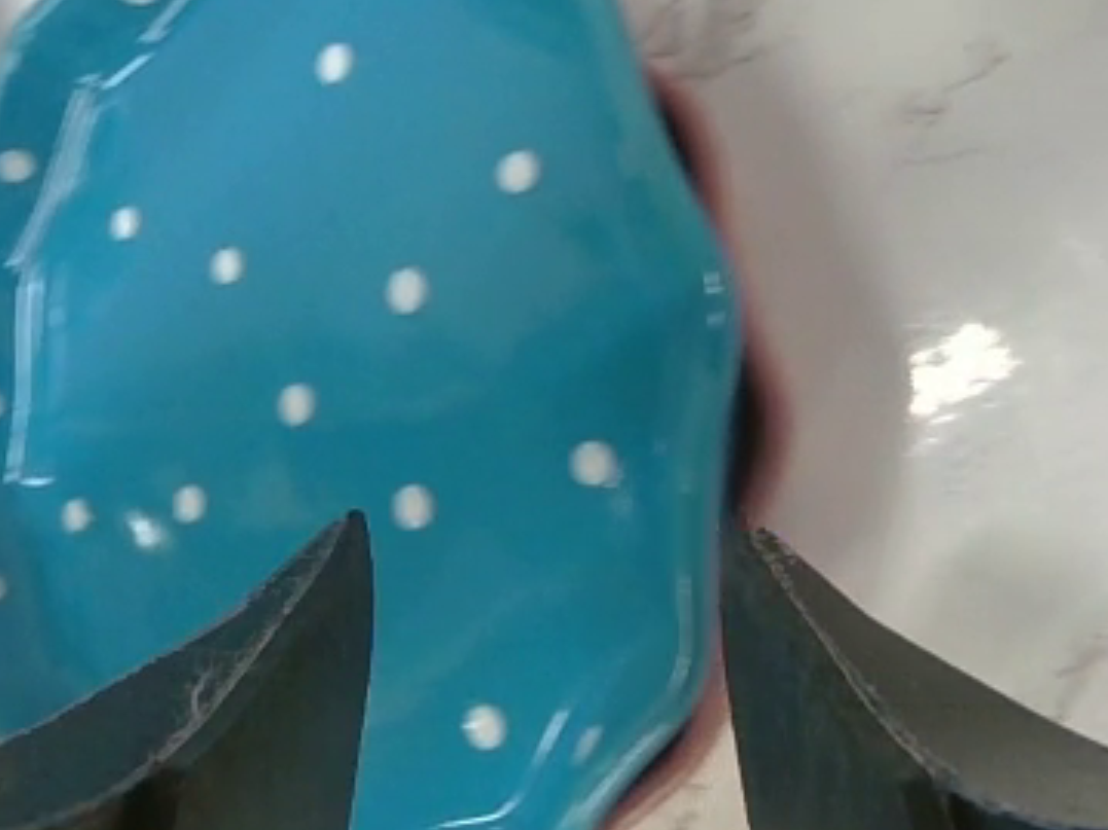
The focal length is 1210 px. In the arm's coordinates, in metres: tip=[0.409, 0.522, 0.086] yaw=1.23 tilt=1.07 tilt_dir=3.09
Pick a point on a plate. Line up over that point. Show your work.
Plate: pixel (331, 229)
Spot straight below the gripper: (646, 552)
Offset right in the image ≈ -0.064 m
Offset up in the image ≈ 0.058 m
Image right, in the arm's axes = (cos(yaw), sin(yaw)) = (cos(1.23), sin(1.23)) = (0.334, 0.942)
Image up, in the arm's axes = (-sin(yaw), cos(yaw)) = (-0.942, 0.334)
Move = offset right · image right + offset up · image up = -0.064 · (0.334, 0.942) + 0.058 · (-0.942, 0.334) = (-0.076, -0.041) m
Target = tip + move = (0.409, 0.522) + (-0.076, -0.041) = (0.333, 0.481) m
Distance to move = √((-0.076)² + (-0.041)²) = 0.086 m
Lined up already (within 0.02 m)? 0.086 ≥ 0.02, so no
